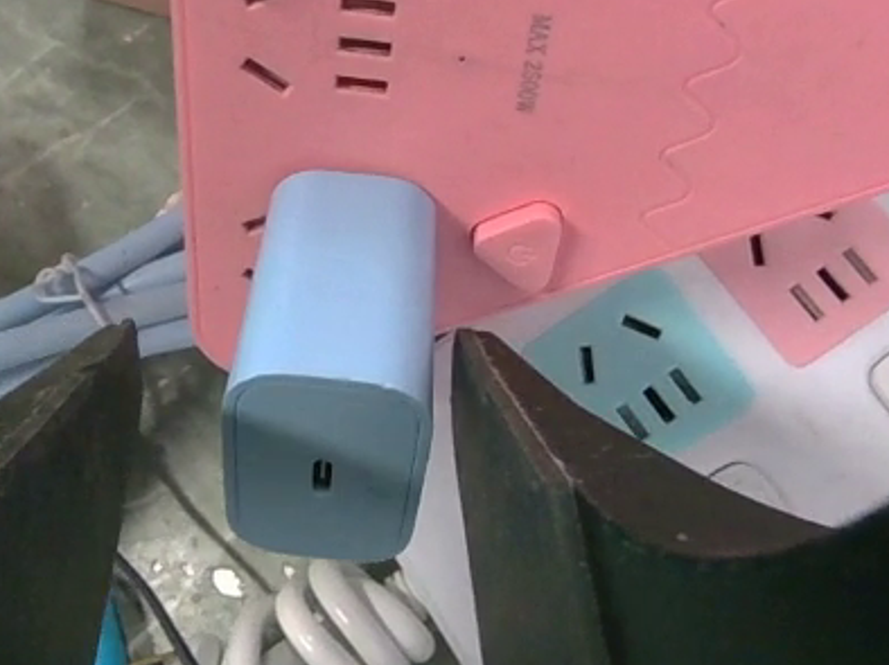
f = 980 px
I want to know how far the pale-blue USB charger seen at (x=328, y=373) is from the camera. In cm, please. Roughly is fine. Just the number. 12
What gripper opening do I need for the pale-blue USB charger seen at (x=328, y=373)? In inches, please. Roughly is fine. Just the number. 1
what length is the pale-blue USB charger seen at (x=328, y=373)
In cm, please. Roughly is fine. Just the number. 6
